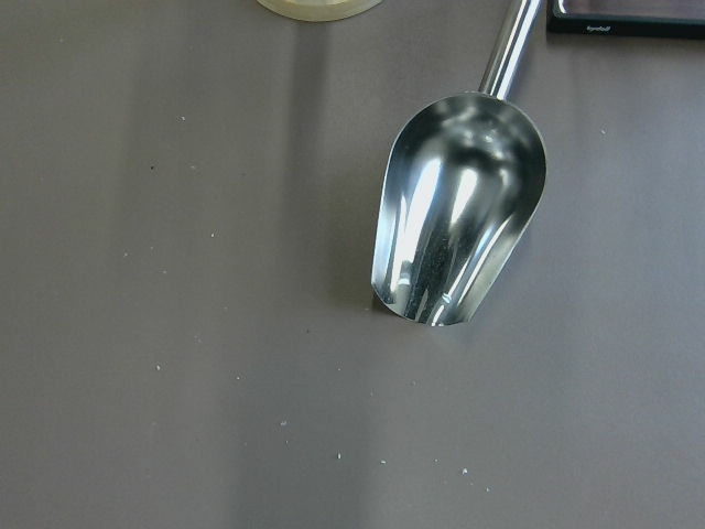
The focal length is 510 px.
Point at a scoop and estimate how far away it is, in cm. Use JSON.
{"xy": [466, 165], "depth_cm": 33.2}
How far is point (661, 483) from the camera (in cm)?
31.1
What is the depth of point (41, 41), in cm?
39.7
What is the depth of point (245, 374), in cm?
34.5
